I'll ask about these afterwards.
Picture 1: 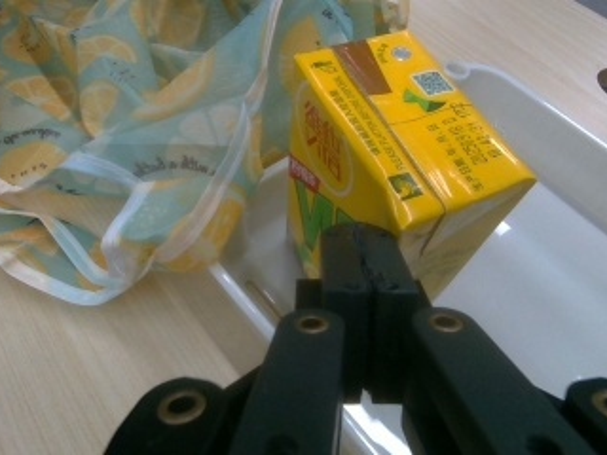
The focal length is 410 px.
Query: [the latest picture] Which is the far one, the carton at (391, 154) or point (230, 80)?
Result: That's point (230, 80).
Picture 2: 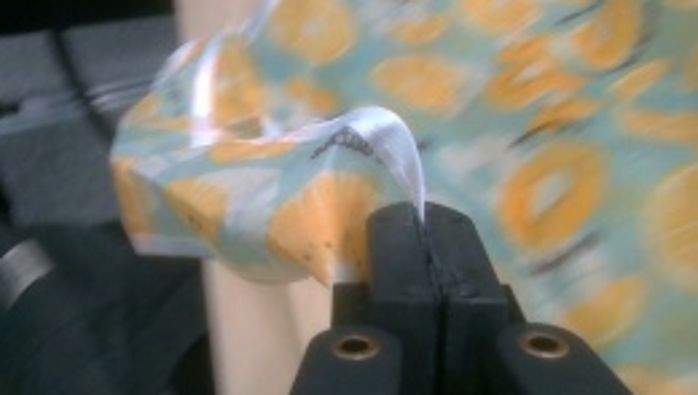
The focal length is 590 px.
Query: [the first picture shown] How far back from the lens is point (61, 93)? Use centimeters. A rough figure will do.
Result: Roughly 24 centimetres.
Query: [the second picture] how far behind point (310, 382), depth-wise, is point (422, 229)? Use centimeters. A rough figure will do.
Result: Close to 4 centimetres.
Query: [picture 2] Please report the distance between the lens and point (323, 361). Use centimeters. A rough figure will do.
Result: Looks like 7 centimetres.
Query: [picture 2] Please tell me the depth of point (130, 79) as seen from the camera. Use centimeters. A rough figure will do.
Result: It's roughly 141 centimetres from the lens.
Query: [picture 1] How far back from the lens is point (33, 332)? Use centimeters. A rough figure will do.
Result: 18 centimetres from the camera.
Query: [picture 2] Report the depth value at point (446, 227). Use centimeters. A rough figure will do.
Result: That's 10 centimetres.
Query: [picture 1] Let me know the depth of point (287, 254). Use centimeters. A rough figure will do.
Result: The depth is 21 centimetres.
